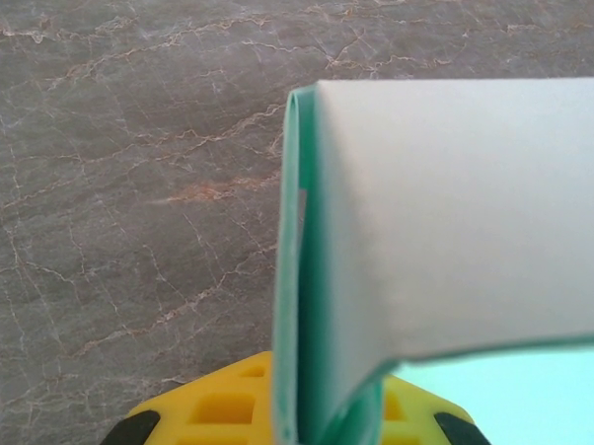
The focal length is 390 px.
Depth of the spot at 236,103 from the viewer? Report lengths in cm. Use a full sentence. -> Relative to the camera, the spot at 236,103 sits at a depth of 21.6 cm.
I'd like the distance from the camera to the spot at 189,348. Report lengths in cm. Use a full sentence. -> Seen from the camera, the spot at 189,348 lies at a depth of 15.7 cm.
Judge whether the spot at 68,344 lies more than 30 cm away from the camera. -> no
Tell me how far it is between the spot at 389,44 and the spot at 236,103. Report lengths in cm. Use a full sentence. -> From the spot at 389,44 to the spot at 236,103 it is 12.6 cm.
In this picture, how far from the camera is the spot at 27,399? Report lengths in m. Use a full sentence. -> The camera sees the spot at 27,399 at a depth of 0.136 m.
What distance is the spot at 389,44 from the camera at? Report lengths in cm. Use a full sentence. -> The z-distance from the camera to the spot at 389,44 is 27.1 cm.
